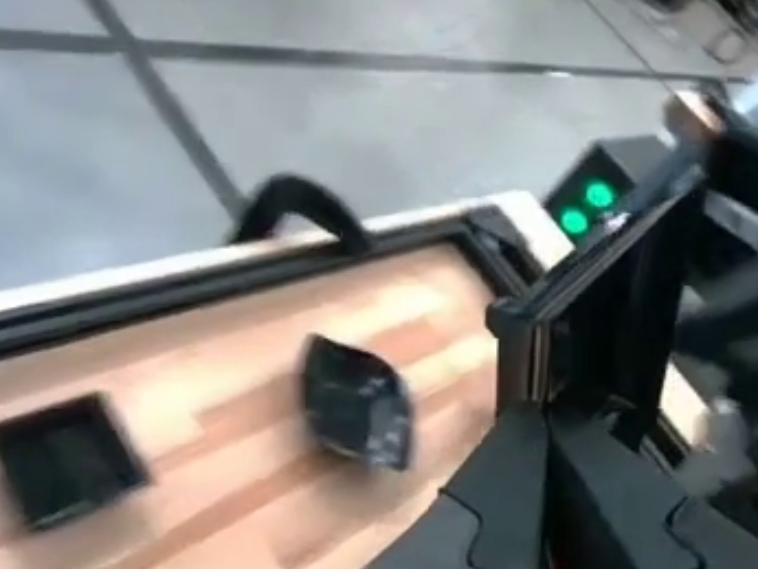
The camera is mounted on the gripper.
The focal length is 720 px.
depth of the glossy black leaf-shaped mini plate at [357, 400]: 48.9 cm.
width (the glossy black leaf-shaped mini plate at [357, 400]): 7.9 cm.
